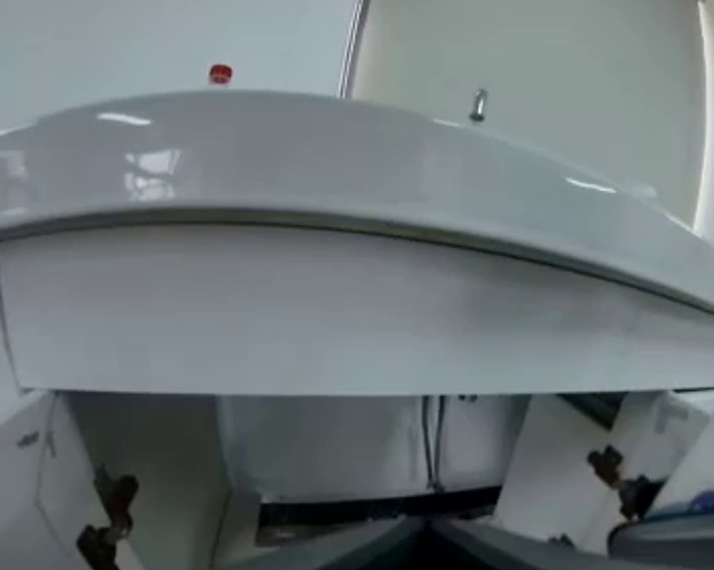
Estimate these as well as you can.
- How far does the surface at (345,431) lie from the point of view of this shot?
[1] 175 centimeters
[2] 65 centimeters
[3] 107 centimeters
- [2] 65 centimeters
- What's the camera depth reading for the surface at (203,408)?
[1] 48 centimeters
[2] 74 centimeters
[3] 116 centimeters
- [1] 48 centimeters
- What's the length of the vector from the surface at (374,416) to the surface at (386,467)?
[1] 16 centimeters
[2] 9 centimeters
[3] 56 centimeters
[4] 30 centimeters
- [1] 16 centimeters
- Can you tell if the surface at (374,416) is more than 28 centimeters away from the camera?
[1] No
[2] Yes
- [2] Yes
- Can you tell if the surface at (510,554) is closer to the camera than the surface at (386,467)?
[1] Yes
[2] No
- [1] Yes
